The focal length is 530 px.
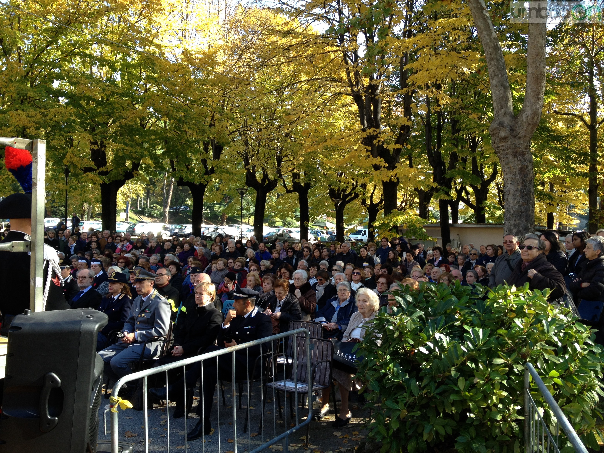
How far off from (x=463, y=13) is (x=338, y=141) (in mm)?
4748

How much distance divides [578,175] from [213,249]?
1494cm

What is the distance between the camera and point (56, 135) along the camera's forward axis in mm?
19734

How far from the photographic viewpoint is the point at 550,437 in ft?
10.0

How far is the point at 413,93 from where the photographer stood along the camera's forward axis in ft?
50.3

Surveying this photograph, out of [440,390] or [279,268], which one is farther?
[279,268]

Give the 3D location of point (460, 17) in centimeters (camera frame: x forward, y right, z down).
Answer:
(1203, 361, -478)

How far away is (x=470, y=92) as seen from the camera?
1866 cm

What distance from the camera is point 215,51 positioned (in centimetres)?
2200

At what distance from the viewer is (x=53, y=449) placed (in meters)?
2.61

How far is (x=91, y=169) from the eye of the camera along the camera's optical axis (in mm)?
22359

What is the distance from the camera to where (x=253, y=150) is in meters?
22.6

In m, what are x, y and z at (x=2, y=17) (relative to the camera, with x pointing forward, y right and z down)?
(19.62, -11.14, -7.78)

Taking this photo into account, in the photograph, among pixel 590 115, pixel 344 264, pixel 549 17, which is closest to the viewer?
pixel 549 17

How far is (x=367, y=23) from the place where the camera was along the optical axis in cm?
858

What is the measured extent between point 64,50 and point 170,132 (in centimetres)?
505

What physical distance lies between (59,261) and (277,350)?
2384 mm

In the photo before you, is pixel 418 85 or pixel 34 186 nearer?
pixel 34 186

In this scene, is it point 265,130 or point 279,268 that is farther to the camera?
point 265,130

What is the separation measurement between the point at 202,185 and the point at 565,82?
16110 mm

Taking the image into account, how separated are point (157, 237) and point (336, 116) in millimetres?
9456

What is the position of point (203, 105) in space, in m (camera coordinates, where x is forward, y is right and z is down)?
(22.41, -4.20, -5.15)

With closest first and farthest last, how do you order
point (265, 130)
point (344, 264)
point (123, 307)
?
1. point (123, 307)
2. point (344, 264)
3. point (265, 130)
